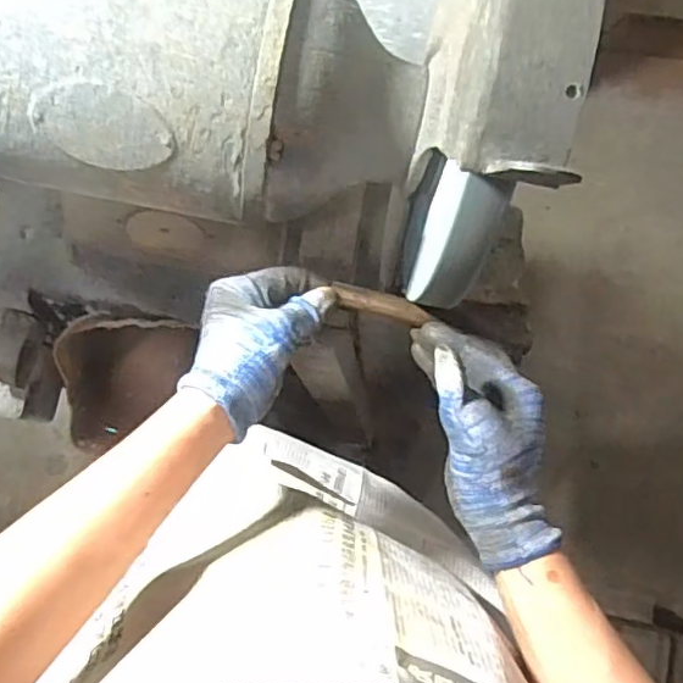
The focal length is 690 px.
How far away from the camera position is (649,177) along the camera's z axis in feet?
4.912

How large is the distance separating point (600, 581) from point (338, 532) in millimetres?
1081

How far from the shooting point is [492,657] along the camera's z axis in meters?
0.355

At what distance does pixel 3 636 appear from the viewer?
0.309 m

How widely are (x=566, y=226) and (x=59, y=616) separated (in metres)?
1.290

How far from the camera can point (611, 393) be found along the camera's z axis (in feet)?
4.583

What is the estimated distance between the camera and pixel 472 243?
0.376 meters

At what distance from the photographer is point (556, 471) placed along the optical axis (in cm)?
135.9

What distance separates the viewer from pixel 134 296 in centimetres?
61.7

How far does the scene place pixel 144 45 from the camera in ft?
1.169

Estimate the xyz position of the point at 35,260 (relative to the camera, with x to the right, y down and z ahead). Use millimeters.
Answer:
(-276, -71, 597)

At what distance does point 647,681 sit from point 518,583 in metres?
0.076

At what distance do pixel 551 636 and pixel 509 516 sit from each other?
6.7 centimetres

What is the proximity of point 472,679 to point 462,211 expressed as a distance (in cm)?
22.7

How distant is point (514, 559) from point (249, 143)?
27.5cm

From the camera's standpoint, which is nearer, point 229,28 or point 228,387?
point 229,28

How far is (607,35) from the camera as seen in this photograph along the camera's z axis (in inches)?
58.39

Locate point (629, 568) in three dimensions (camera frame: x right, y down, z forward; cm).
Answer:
(54.0, 43.7, 135.2)

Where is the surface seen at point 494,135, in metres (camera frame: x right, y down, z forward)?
(0.065, -0.089, 0.310)
